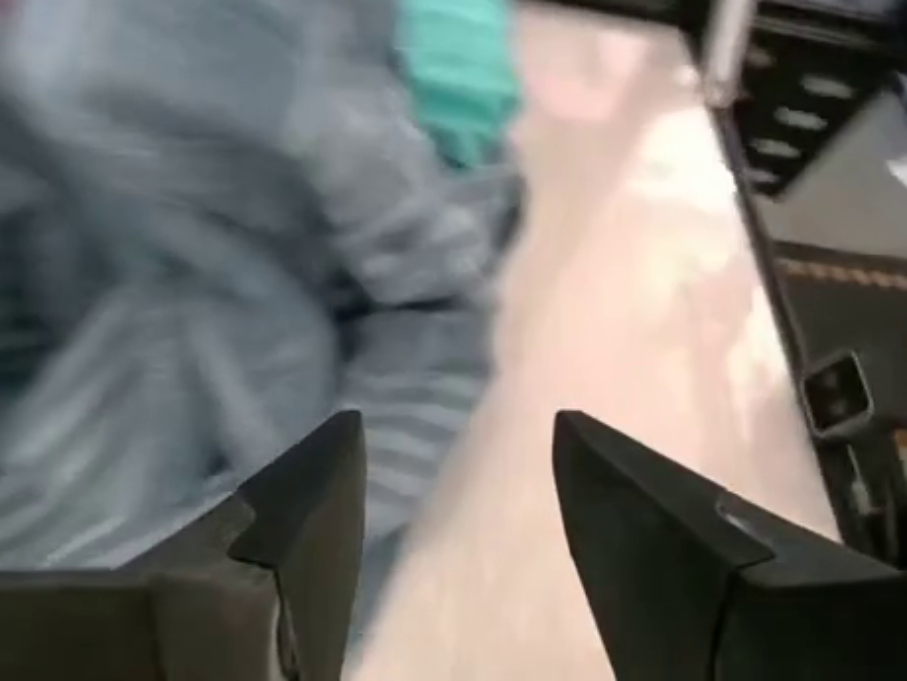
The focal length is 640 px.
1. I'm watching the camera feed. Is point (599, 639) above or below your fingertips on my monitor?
below
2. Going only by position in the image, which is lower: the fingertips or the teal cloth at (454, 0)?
the fingertips
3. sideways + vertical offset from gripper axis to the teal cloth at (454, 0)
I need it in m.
0.022 m to the right, then 0.114 m up
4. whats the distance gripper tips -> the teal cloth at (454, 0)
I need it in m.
roughly 0.357 m
